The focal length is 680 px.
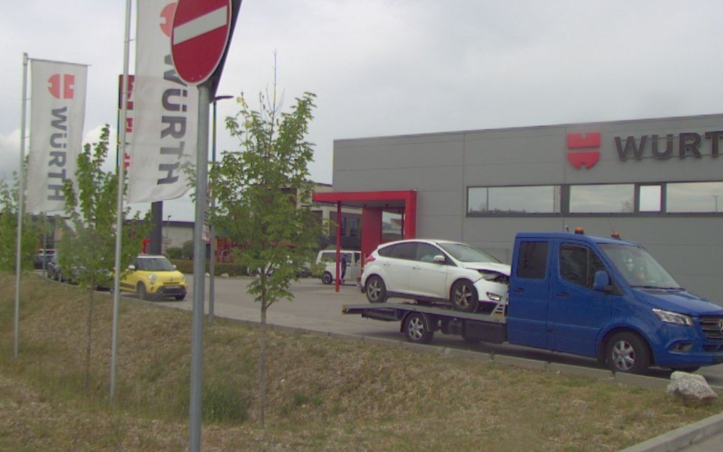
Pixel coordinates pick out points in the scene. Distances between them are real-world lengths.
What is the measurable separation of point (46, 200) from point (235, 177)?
9528 mm

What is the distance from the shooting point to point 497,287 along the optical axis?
1314 centimetres

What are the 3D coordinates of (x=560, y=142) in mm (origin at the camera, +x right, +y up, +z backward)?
(7581, 3092, -26764)

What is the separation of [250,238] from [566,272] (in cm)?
548

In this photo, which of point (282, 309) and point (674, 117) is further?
point (674, 117)

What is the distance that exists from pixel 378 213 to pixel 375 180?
500 cm

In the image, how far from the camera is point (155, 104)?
1229cm

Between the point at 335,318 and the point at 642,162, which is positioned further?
the point at 642,162

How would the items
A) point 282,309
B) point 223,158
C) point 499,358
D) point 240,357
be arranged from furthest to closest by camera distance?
point 282,309 → point 240,357 → point 499,358 → point 223,158

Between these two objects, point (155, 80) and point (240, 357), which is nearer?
point (155, 80)

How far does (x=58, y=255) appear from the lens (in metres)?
14.3

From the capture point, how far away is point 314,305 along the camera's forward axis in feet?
75.4

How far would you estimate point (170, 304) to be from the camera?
22957 millimetres

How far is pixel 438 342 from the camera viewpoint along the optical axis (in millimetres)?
14449

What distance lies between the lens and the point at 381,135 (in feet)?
99.2

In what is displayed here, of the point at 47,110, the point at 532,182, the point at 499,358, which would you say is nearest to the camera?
the point at 499,358

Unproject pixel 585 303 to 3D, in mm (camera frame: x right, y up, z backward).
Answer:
(3646, -1225, -11490)

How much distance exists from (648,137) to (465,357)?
1637 cm

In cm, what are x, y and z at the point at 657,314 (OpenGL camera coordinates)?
(443, -129, -1059)

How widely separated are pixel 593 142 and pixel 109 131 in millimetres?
18033

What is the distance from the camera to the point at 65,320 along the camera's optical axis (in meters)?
23.6

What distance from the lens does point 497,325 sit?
12757 millimetres

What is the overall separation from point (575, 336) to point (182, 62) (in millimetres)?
9384
